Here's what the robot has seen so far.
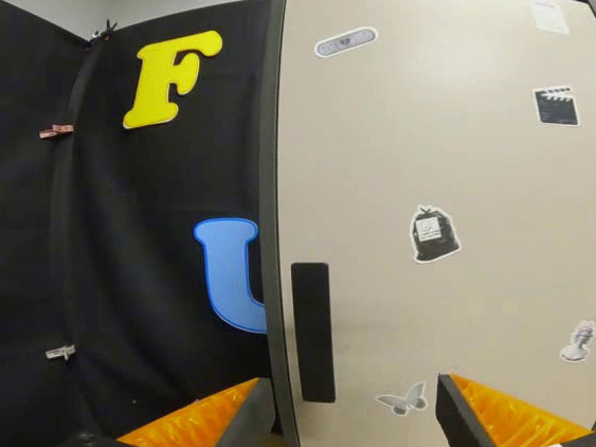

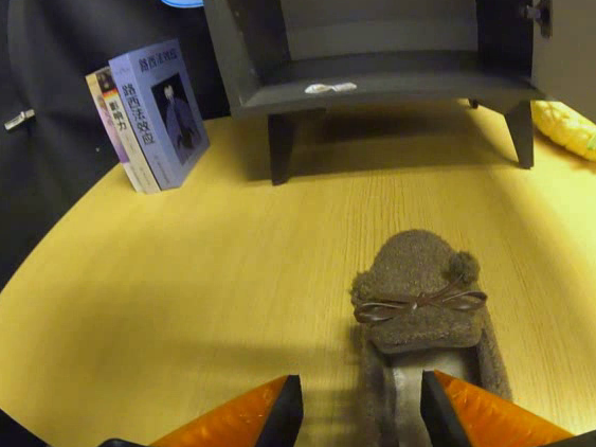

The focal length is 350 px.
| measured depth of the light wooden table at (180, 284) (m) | 0.36 |
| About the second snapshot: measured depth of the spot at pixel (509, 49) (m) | 0.36 |
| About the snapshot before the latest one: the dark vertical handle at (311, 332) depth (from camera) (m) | 0.30 |
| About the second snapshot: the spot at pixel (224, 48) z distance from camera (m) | 0.33 |
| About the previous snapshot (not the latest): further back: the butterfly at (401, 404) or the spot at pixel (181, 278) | spot at pixel (181, 278) |
